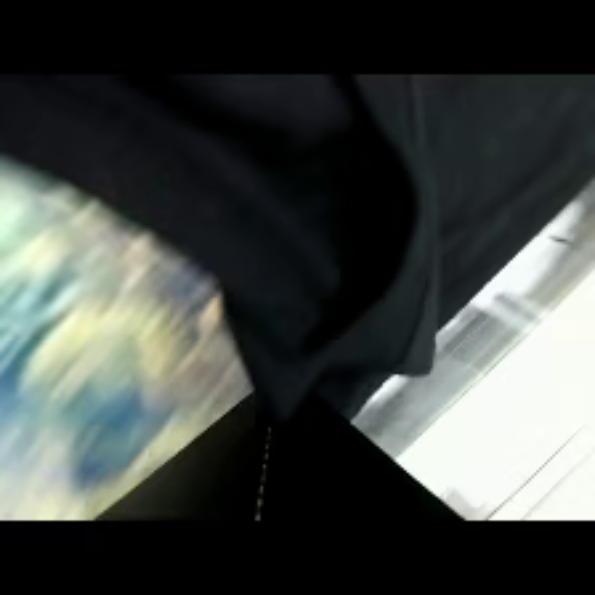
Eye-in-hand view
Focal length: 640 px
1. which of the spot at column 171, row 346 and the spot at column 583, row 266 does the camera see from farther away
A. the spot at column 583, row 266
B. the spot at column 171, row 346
A.
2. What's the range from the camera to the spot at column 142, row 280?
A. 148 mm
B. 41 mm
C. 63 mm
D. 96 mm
A.
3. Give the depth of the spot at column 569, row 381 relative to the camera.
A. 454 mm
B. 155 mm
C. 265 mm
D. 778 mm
C.
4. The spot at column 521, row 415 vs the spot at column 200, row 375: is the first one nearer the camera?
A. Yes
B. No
B.
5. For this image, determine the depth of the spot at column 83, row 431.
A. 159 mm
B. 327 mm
A.
